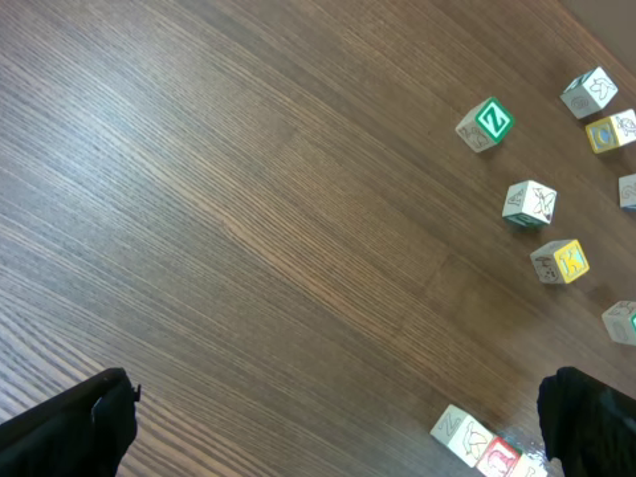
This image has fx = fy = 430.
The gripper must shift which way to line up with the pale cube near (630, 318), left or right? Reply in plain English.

Relative to the gripper, the pale cube near (630, 318) is on the right.

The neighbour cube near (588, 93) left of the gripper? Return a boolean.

False

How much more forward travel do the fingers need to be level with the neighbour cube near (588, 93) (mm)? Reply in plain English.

The forward offset of the neighbour cube near (588, 93) from the gripper's fingertips along the approach axis is 341 millimetres.

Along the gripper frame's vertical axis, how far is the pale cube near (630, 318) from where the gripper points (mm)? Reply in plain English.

For the arm to point straight at the pale cube near (630, 318), its up/down shift in the gripper frame is 160 millimetres down.

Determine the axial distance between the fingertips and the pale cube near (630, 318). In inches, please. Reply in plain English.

The along-axis distance from the fingertips to the pale cube near (630, 318) works out to 10 inches.

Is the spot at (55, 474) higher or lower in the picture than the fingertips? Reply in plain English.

The spot at (55, 474) is lower in the picture.

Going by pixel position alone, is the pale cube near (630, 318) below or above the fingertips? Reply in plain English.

In the picture, the pale cube near (630, 318) is above the fingertips.

